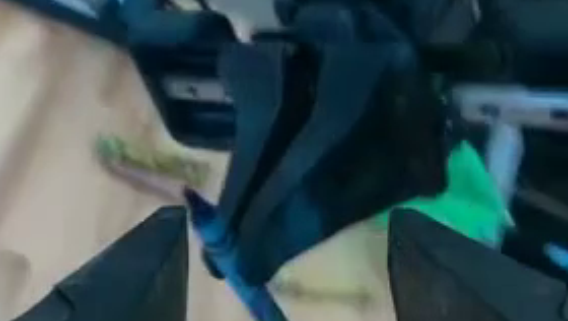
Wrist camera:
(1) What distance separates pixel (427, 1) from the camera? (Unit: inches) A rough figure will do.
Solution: 9 inches
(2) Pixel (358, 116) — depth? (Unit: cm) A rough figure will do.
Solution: 20 centimetres
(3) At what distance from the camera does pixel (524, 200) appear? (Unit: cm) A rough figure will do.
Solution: 73 centimetres
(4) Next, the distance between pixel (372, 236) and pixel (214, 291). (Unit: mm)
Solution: 182 millimetres
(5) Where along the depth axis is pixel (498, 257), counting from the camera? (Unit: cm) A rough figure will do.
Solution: 9 centimetres
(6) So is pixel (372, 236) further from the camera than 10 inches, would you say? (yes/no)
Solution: Yes
